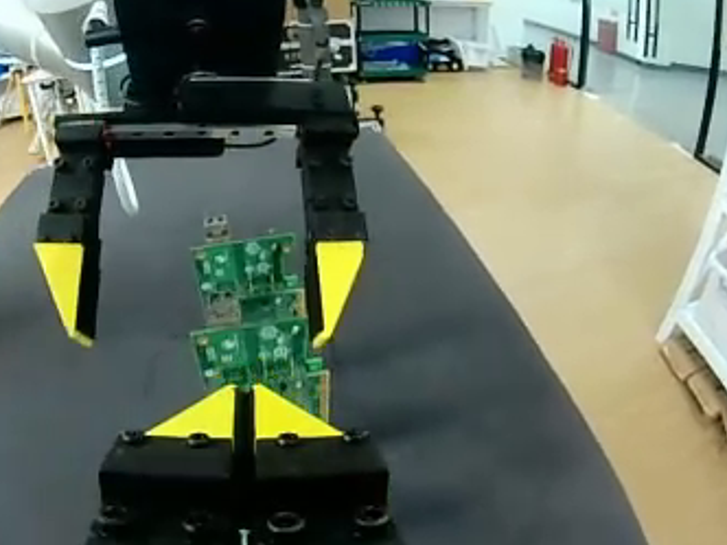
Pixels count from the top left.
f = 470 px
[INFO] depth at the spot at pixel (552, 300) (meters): 1.592
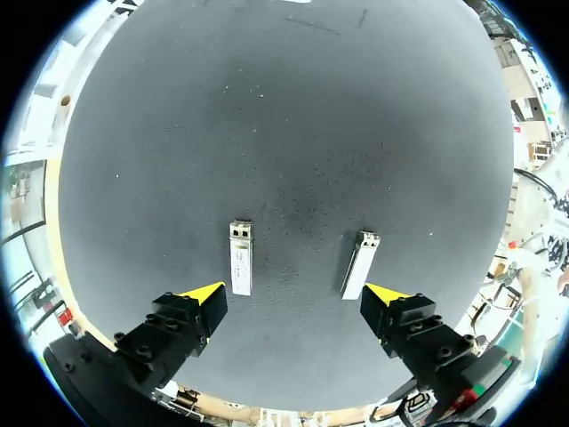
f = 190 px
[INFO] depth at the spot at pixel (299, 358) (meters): 0.159
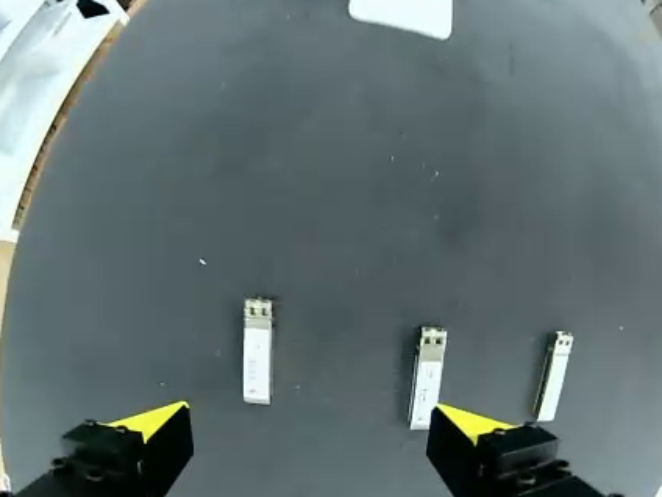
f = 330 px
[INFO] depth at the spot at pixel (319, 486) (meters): 0.155
